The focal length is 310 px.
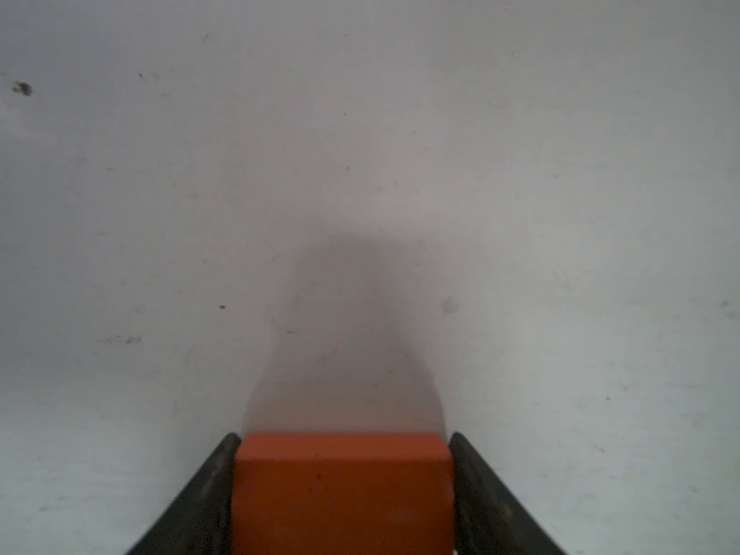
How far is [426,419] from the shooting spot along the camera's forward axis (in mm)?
99

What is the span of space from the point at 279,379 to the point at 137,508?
5.9 centimetres

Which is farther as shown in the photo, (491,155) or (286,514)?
(491,155)

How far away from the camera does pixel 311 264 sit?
98 mm

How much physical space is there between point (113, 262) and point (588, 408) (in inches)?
6.11

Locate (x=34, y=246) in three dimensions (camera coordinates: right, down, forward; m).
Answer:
(-0.107, -0.009, 0.089)

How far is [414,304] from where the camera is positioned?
10.0 centimetres

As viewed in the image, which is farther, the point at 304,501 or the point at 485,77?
the point at 485,77

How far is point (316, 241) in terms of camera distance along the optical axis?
0.10 meters

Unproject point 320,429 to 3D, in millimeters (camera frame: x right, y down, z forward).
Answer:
(-16, 44, 97)

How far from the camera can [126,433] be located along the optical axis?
3.63 inches

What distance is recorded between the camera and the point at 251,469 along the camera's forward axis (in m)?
0.08

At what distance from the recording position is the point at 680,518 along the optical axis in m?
0.11

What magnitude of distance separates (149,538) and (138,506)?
1.97 inches

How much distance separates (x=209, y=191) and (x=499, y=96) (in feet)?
0.32

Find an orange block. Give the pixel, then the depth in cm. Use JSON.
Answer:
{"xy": [342, 495], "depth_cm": 8.1}

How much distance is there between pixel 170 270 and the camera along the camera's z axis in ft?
0.31
